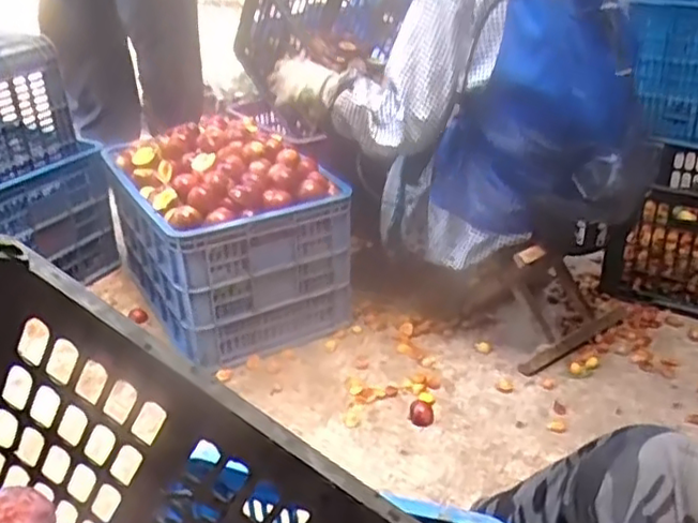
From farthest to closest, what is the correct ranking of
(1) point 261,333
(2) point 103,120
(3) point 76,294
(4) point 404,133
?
(2) point 103,120 → (1) point 261,333 → (4) point 404,133 → (3) point 76,294

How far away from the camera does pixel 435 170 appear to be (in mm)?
1296

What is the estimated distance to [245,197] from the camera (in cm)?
126.5

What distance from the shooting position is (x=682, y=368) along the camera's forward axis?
1383 millimetres

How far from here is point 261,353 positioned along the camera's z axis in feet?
4.575

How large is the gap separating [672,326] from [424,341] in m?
0.547

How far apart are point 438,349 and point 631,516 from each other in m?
0.933

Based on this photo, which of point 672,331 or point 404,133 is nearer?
point 404,133

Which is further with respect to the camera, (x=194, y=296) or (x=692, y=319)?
(x=692, y=319)

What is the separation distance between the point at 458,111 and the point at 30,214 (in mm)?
951

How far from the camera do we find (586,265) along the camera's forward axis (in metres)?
1.703

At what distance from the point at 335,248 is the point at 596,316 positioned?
62.8 centimetres

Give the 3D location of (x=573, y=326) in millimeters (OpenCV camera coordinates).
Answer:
(497, 144, 1547)

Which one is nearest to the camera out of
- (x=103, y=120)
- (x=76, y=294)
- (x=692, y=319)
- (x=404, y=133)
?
(x=76, y=294)

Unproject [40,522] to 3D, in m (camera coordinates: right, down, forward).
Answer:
(-0.230, 0.194, 0.519)

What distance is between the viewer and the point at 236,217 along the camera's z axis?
1.260 m

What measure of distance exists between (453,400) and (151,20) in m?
1.205

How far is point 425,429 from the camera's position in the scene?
122.0 cm

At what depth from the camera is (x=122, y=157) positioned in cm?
146.8

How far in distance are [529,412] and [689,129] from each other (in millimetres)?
907

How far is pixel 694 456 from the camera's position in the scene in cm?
52.7

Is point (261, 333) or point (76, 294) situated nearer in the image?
point (76, 294)

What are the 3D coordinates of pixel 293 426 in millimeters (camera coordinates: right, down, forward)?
(-101, 301, 1279)
